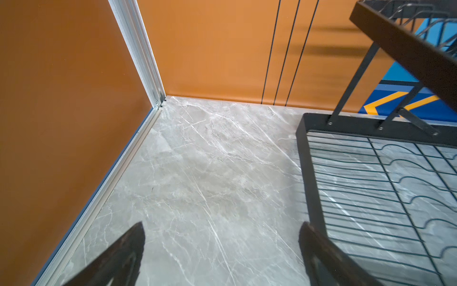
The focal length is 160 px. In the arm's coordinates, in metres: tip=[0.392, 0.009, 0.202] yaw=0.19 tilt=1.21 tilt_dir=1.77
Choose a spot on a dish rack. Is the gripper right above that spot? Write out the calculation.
Dish rack: pixel (380, 167)
Spot straight below the gripper: (223, 271)
Offset right in the image ≈ 0.321 m
Offset up in the image ≈ 0.152 m
Image right, in the arm's axes = (cos(yaw), sin(yaw)) = (cos(0.19), sin(0.19)) = (0.982, 0.189)
Image up, in the arm's axes = (-sin(yaw), cos(yaw)) = (-0.189, 0.982)
Move = offset right · image right + offset up · image up = 0.321 · (0.982, 0.189) + 0.152 · (-0.189, 0.982) = (0.286, 0.210) m
Goal = tip + move = (0.392, 0.009) + (0.286, 0.210) = (0.678, 0.219) m
Distance to move = √(0.286² + 0.210²) = 0.355 m
Lined up (within 0.02 m)? 0.355 ≥ 0.02, so no
